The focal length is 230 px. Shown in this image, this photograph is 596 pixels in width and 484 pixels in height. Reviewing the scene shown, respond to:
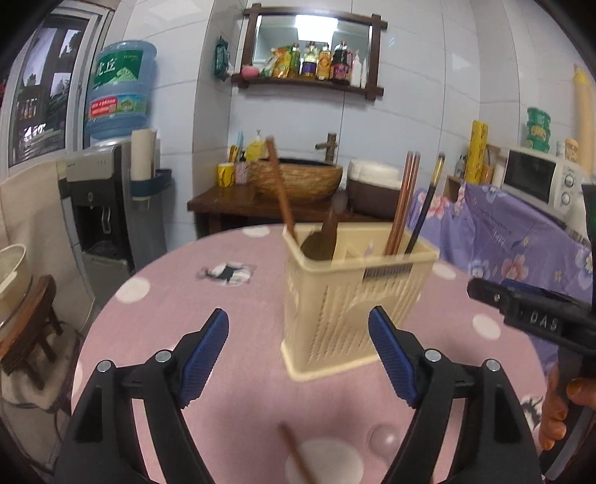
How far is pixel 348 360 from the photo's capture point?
0.237 m

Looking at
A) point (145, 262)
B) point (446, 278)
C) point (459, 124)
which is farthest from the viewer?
point (459, 124)

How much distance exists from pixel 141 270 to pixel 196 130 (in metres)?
0.628

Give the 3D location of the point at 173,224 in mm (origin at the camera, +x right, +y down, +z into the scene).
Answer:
(-545, -110, 885)

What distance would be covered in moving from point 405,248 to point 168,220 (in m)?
0.949

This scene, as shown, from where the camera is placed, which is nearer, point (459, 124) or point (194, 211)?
point (194, 211)

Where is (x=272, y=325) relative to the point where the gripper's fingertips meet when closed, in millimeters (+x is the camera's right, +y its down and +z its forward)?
(-36, 69, 171)

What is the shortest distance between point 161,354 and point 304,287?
0.112 m

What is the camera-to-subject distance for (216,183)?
3.388 feet

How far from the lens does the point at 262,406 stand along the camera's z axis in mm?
191

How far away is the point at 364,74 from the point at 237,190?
2.850 feet

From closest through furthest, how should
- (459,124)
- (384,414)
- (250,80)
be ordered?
(384,414), (250,80), (459,124)

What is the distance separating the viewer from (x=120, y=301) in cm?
28.5

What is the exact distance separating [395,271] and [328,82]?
1.065 metres

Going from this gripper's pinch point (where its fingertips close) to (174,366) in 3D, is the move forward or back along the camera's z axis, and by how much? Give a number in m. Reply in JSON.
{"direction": "back", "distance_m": 0.064}

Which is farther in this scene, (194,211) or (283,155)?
(283,155)

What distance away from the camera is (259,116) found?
102.9 centimetres

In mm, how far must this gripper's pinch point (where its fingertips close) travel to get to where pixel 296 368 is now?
130

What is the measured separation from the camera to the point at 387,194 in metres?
0.710

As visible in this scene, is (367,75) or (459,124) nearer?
(367,75)

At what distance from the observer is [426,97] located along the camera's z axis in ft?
3.003

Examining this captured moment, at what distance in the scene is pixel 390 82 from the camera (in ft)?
2.963

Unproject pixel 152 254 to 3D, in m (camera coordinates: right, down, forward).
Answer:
(-0.614, 0.018, 0.824)

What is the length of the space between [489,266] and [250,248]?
0.945 m

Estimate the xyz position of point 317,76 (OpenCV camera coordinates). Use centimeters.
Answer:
(9.1, -83.2, 86.0)

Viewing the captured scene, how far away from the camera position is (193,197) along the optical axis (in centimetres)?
83.8

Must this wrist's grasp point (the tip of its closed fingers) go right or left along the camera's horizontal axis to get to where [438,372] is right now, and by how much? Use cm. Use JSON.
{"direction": "right", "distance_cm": 4.9}
